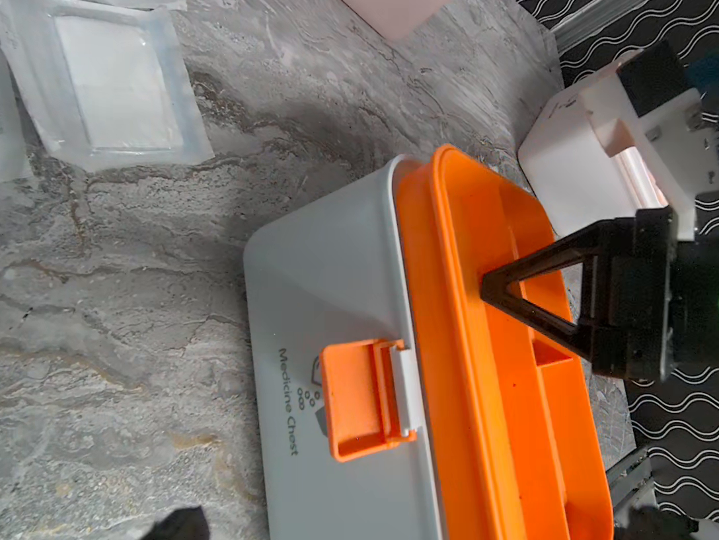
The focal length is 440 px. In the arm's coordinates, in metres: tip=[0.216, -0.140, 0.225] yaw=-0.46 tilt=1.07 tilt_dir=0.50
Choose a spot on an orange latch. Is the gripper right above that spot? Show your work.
Orange latch: pixel (357, 367)
Spot straight below the gripper: (128, 486)
Error right in the picture ≈ 0.045 m
Error up in the picture ≈ 0.048 m
Picture right, in the arm's axes = (cos(yaw), sin(yaw)) = (cos(-0.46), sin(-0.46)) = (0.896, -0.444)
Picture up, in the arm's axes = (-sin(yaw), cos(yaw)) = (0.444, 0.896)
Move = error right * picture right + error up * picture up = 0.045 * (0.896, -0.444) + 0.048 * (0.444, 0.896) = (0.062, 0.023) m
Goal = tip + move = (0.216, -0.140) + (0.062, 0.023) = (0.278, -0.117) m
Distance to move = sqrt(0.062^2 + 0.023^2) = 0.066 m
Lined up (within 0.02 m)? 0.066 >= 0.02, so no
